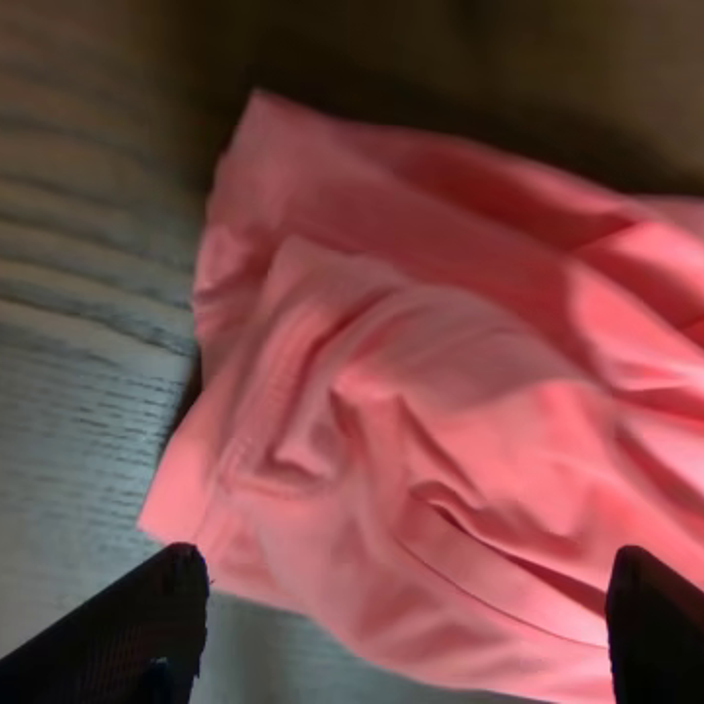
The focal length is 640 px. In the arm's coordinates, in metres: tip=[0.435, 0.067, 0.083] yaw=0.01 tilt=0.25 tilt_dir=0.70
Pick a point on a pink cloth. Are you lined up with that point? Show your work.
Pink cloth: pixel (507, 354)
Where the gripper would land: (343, 414)
Error right in the picture ~ 0.041 m
Error up in the picture ~ 0.015 m
Picture right, in the arm's axes = (cos(yaw), sin(yaw)) = (cos(0.01), sin(0.01)) = (1.000, 0.010)
Picture up, in the arm's axes = (-sin(yaw), cos(yaw)) = (-0.010, 1.000)
Move = error right * picture right + error up * picture up = 0.041 * (1.000, 0.010) + 0.015 * (-0.010, 1.000) = (0.041, 0.015) m
Goal = tip + move = (0.435, 0.067) + (0.041, 0.015) = (0.476, 0.082) m
Distance to move = sqrt(0.041**2 + 0.015**2) = 0.044 m
Lined up (within 0.02 m)? 0.044 >= 0.02, so no
